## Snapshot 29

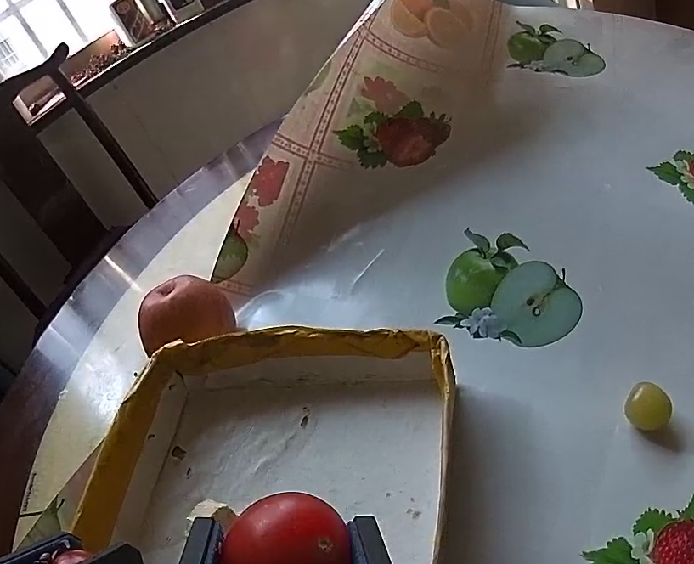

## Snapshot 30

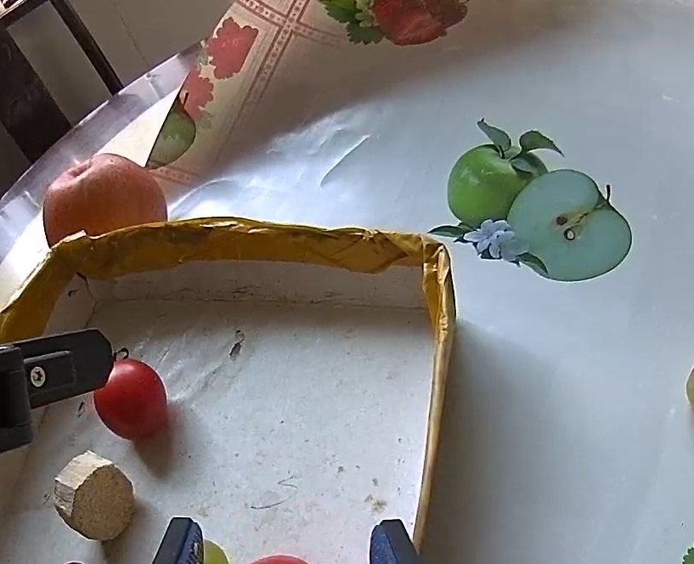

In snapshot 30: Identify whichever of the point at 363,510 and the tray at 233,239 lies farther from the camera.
The tray at 233,239 is further.
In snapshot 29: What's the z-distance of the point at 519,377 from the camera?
It's about 11.2 in away.
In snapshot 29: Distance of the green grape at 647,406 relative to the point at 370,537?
7.7 in or so.
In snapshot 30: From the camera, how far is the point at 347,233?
Maybe 7.9 in.
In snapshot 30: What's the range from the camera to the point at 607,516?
Somewhere near 5.8 in.
